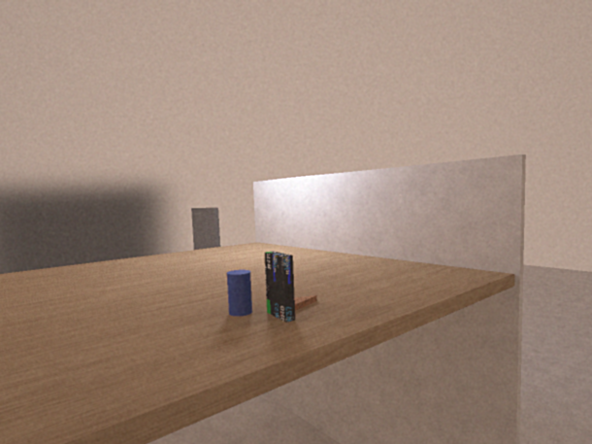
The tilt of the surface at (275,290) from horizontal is 90 deg.
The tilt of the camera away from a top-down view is 86 deg.
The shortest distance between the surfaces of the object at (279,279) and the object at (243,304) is 2.5 cm.
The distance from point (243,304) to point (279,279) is 8.2 cm.
